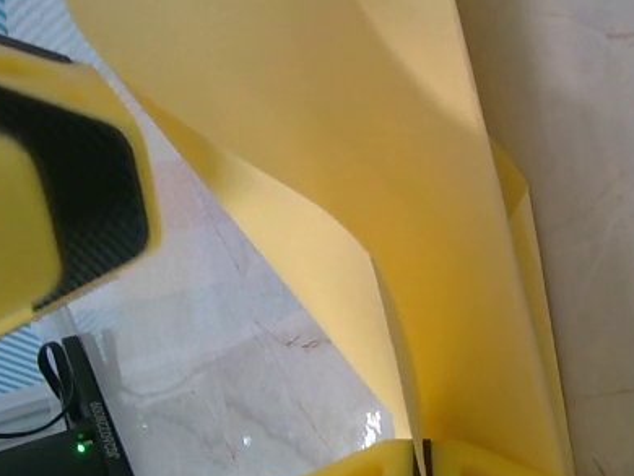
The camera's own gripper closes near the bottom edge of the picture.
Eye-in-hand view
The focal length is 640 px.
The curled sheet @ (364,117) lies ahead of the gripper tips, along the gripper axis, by 27 mm.
